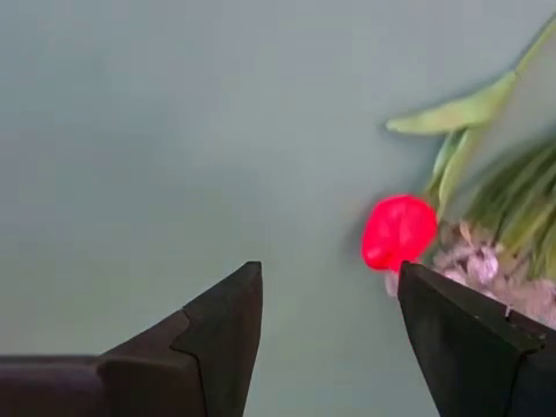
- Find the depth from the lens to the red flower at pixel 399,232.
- 7.3 in.
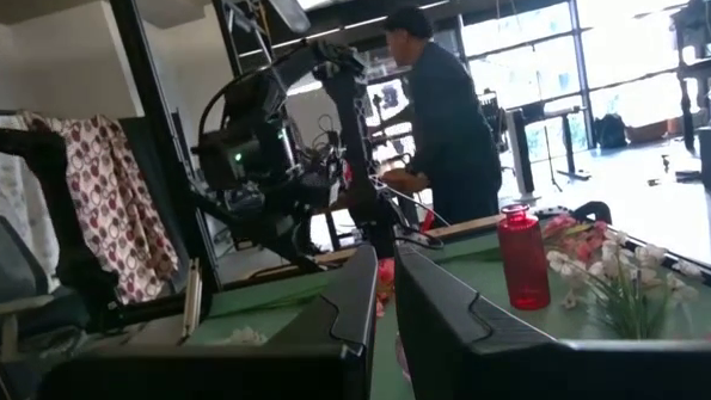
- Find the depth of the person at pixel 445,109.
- 52.3 in.
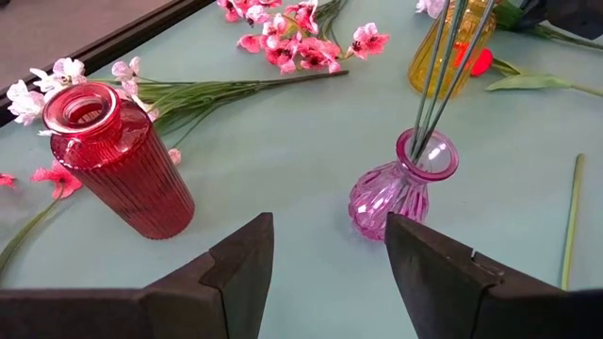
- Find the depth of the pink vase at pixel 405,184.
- 7.7 in.
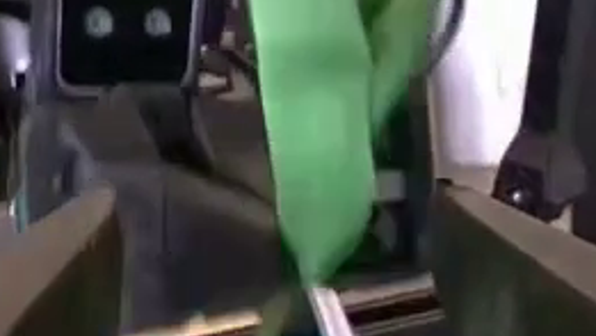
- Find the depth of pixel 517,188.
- 29.9 in.
